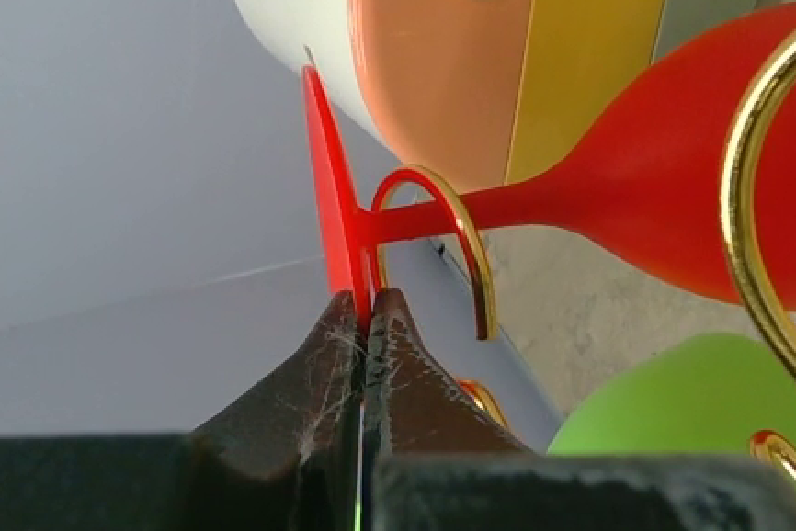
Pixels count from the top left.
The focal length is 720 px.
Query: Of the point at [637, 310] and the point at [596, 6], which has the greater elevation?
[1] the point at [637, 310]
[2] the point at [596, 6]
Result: [2] the point at [596, 6]
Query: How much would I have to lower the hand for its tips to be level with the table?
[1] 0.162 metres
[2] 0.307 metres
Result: [2] 0.307 metres
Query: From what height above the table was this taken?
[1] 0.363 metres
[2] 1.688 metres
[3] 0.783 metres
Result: [1] 0.363 metres
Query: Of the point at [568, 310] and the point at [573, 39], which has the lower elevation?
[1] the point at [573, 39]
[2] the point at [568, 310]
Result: [2] the point at [568, 310]
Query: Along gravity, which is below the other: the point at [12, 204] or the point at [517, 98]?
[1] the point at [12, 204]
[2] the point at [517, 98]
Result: [2] the point at [517, 98]
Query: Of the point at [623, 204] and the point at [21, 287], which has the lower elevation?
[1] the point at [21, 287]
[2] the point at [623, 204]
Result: [2] the point at [623, 204]
